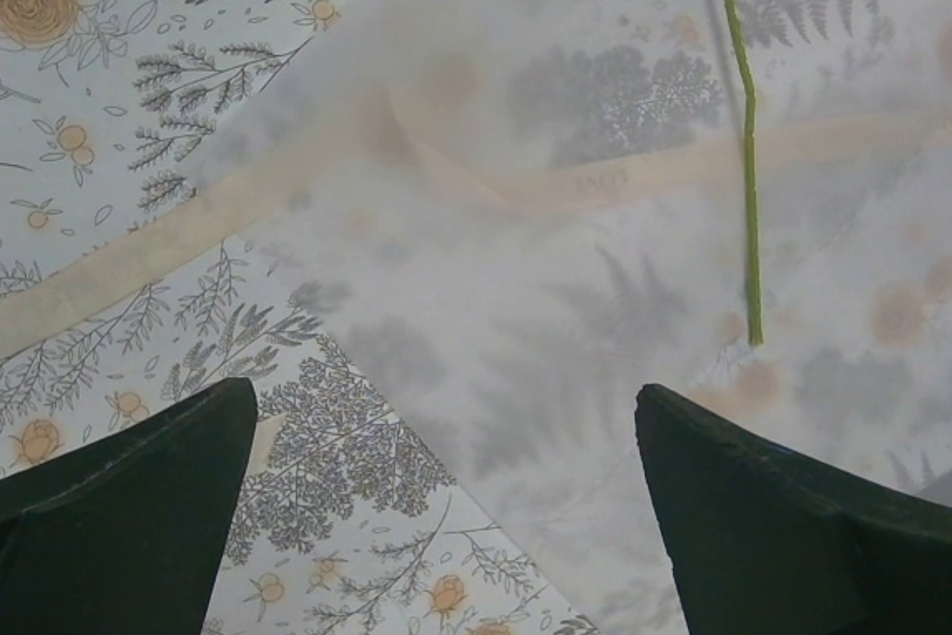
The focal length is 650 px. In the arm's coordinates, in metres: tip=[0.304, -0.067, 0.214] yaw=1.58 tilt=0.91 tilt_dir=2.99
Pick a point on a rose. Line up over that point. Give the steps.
Rose: at (32, 4)
Going straight down, the gripper lands at: (369, 357)
Gap right in the picture ~ -0.162 m
Gap up in the picture ~ 0.169 m
Picture right, in the arm's axes = (cos(yaw), sin(yaw)) = (cos(1.58), sin(1.58)) = (-0.009, 1.000)
Picture up, in the arm's axes = (-sin(yaw), cos(yaw)) = (-1.000, -0.009)
Move = gap right * picture right + gap up * picture up = -0.162 * (-0.009, 1.000) + 0.169 * (-1.000, -0.009) = (-0.168, -0.164) m
Target = tip + move = (0.304, -0.067) + (-0.168, -0.164) = (0.136, -0.231) m
Length of the move = sqrt((-0.168)**2 + (-0.164)**2) = 0.235 m
Lined up already (within 0.02 m)? 0.235 >= 0.02, so no
